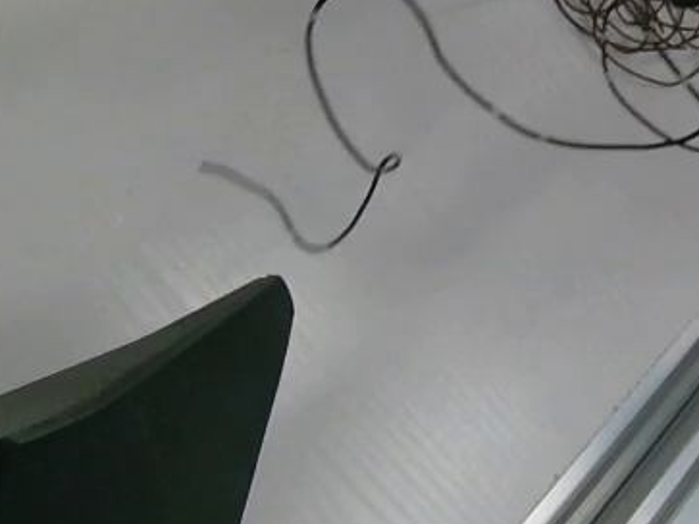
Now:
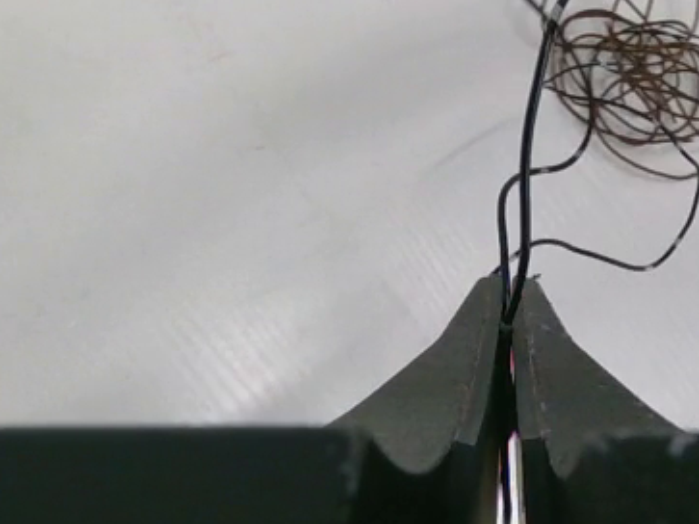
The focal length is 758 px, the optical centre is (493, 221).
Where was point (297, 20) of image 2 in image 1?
out of view
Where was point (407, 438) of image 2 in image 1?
on the gripper
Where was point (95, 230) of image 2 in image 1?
[135, 126]
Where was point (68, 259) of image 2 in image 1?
[112, 153]
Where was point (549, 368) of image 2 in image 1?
on the gripper
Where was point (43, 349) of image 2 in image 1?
[97, 239]
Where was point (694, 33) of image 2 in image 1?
out of view
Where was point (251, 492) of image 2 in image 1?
on the gripper
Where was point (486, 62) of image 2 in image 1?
out of view
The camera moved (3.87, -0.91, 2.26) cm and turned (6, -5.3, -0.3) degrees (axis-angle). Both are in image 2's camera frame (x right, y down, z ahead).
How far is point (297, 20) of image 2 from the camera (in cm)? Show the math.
Match in image 1: out of view, so can't triangulate
Depth ≈ 34.0 cm
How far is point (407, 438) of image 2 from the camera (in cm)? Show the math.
Match in image 1: it moves with the camera, so can't triangulate
Depth ≈ 7.5 cm
